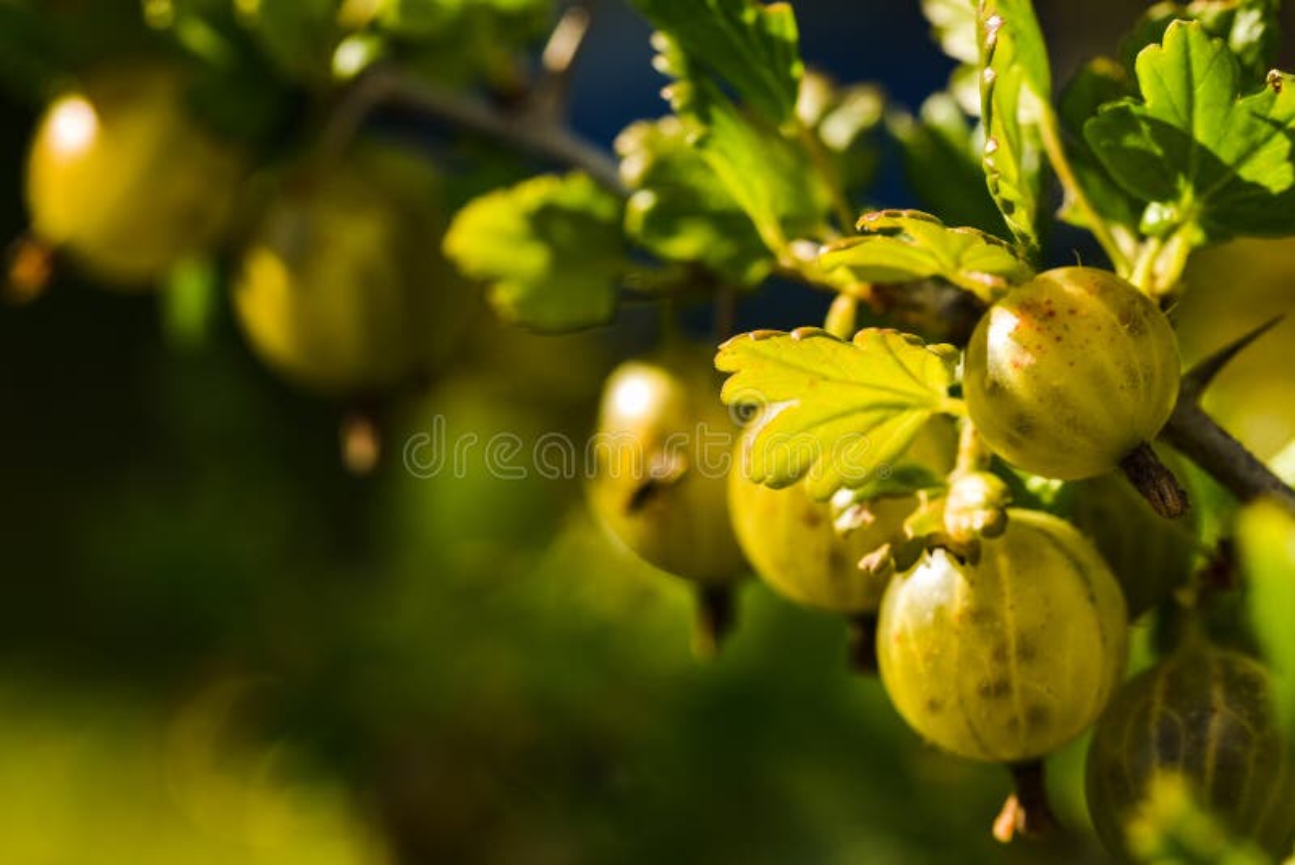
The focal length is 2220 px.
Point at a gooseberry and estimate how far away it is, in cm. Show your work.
Pixel: (1004, 642)
Opposite edges: (897, 707), (1111, 577)
Span in the image = √((1111 − 897)² + (707 − 577)²) = 250 px
Actual span ≈ 1.7 cm
Distance = focal length × actual span ÷ span in the image = 2220 × 1.7 ÷ 250 = 15.1 cm
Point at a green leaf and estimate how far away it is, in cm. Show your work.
Pixel: (834, 402)
Opposite edges: (726, 402), (947, 389)
Span in the image = √((947 − 726)² + (402 − 389)²) = 221 px
Actual span ≈ 1.5 cm
Distance = focal length × actual span ÷ span in the image = 2220 × 1.5 ÷ 221 = 15.1 cm
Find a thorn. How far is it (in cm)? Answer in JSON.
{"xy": [1219, 362], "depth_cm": 16.1}
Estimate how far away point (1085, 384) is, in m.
0.145
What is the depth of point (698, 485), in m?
0.187
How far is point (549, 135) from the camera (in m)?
0.224
